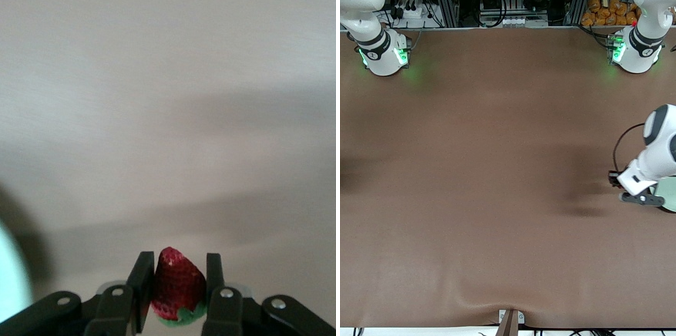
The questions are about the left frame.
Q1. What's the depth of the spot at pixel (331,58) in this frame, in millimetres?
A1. I'd estimate 213 millimetres.

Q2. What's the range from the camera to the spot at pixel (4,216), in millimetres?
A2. Approximately 245 millimetres.

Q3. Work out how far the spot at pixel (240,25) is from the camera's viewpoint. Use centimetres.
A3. I'd estimate 21.2 centimetres.

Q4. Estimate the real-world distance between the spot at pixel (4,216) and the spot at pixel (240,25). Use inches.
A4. Best guess: 9.0 inches.

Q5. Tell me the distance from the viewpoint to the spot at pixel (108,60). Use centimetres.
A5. Depth: 22.0 centimetres.

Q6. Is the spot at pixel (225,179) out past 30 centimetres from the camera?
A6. no

